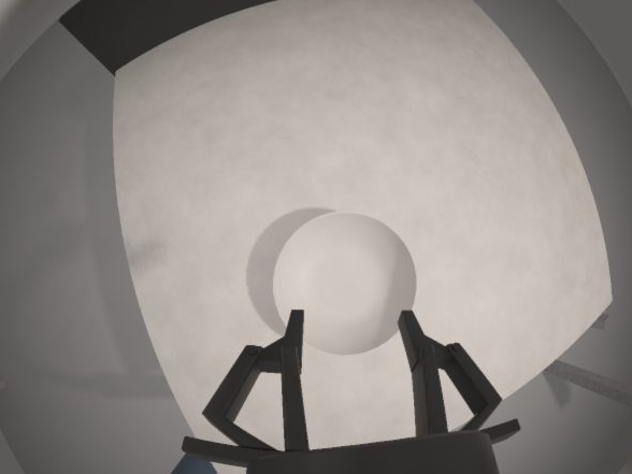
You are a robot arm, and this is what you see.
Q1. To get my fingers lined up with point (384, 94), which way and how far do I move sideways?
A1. 3.7 inches right, approximately.

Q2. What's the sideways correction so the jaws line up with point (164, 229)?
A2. I'd say 9.7 inches left.

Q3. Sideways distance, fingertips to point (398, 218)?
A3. 3.9 inches right.

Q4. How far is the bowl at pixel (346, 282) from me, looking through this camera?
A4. The depth is 13.6 inches.

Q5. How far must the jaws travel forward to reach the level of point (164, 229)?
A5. 9.0 inches from the fingertips.

